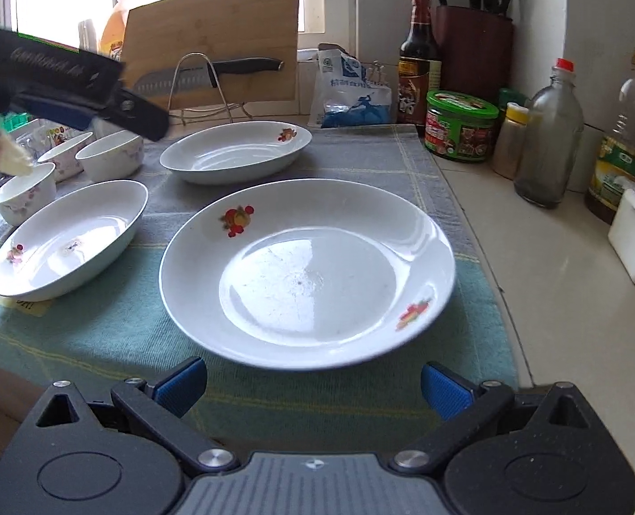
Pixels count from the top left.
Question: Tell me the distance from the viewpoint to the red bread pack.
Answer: I can't tell, because I don't see any red bread pack.

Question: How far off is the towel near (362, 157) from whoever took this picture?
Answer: I'd say 15.5 inches.

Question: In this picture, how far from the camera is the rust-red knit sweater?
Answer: There isn't a rust-red knit sweater in this view.

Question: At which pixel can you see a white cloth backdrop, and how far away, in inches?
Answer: I can't see the white cloth backdrop here.

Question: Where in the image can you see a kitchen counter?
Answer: (545, 264)

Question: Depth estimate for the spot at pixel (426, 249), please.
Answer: 8.2 inches.

